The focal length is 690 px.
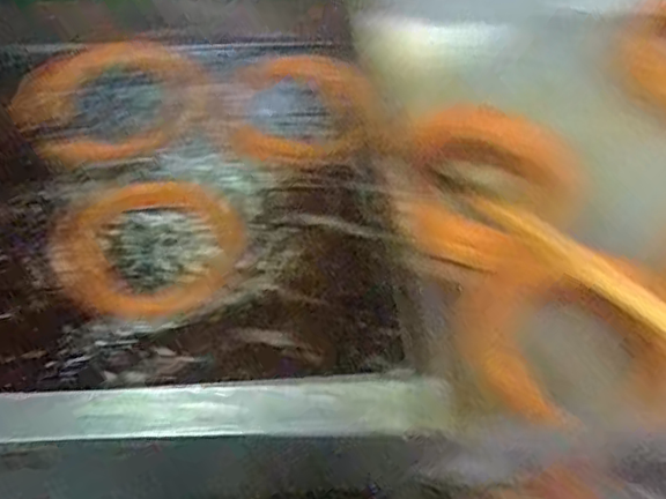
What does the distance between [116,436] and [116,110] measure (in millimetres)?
463

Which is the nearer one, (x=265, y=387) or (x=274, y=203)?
(x=265, y=387)

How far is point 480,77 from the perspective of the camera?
101.2 centimetres

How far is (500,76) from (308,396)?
2.101ft

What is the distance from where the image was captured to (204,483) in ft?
4.028

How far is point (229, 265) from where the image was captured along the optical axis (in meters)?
0.722

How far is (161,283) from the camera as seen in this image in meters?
0.742

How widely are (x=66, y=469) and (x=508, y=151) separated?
928mm

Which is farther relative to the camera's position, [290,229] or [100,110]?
[100,110]

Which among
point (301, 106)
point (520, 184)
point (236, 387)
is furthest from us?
point (301, 106)

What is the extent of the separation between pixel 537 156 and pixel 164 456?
0.870 m

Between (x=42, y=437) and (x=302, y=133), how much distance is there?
0.458 metres

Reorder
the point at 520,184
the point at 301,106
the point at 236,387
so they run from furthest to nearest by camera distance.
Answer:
1. the point at 301,106
2. the point at 520,184
3. the point at 236,387

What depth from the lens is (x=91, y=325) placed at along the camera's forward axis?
27.01 inches

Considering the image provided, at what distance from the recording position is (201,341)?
0.693 metres

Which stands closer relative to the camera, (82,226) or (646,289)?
(646,289)

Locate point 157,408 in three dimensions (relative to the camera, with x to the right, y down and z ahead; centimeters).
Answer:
(-14.2, 12.9, 56.3)

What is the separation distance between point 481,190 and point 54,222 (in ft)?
1.556

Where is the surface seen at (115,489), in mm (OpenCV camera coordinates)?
(-380, 418, 1208)

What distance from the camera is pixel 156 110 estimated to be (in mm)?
902

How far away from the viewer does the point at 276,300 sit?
0.706 meters

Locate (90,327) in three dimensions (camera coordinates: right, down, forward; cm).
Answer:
(-23.9, 7.7, 68.4)

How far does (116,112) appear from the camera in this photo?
87.2 centimetres
